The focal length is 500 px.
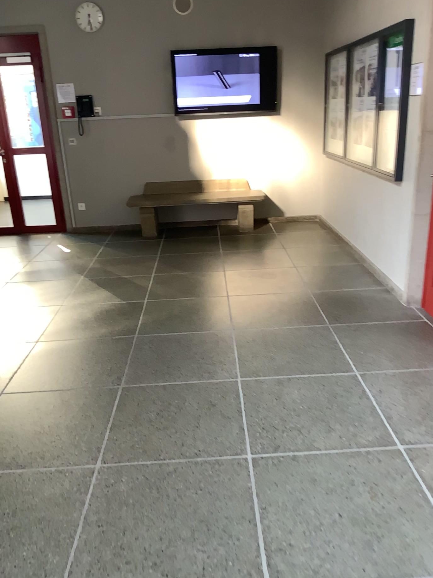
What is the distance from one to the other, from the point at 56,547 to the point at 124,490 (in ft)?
1.13

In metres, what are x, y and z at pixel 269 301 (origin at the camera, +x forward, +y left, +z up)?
(4.06, -0.42, -0.10)

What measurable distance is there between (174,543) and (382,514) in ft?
2.62

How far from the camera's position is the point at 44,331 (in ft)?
12.2

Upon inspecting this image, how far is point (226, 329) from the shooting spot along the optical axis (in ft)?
11.8

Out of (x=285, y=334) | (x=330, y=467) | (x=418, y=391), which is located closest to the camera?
(x=330, y=467)

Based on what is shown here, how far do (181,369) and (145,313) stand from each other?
1.00 m

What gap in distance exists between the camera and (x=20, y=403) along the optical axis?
2.81 meters

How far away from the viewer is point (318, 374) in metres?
2.95

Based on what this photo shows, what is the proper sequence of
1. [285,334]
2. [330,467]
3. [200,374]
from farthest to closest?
[285,334] → [200,374] → [330,467]

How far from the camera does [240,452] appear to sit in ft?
7.62

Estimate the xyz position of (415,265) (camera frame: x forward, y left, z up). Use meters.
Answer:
(3.63, -1.44, 0.17)

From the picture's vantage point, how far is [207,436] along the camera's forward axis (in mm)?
2448

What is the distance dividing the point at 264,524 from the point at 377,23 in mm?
3965

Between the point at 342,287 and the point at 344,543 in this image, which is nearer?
the point at 344,543

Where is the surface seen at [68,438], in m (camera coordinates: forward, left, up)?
(2.48, 0.73, -0.73)

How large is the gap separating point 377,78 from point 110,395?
3.24 meters

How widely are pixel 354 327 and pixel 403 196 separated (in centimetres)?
108

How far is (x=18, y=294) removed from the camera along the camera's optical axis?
4.48 meters

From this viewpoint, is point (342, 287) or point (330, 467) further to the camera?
point (342, 287)

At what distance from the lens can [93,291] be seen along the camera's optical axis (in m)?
4.44

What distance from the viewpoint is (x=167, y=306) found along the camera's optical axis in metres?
4.07

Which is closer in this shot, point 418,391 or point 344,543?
point 344,543
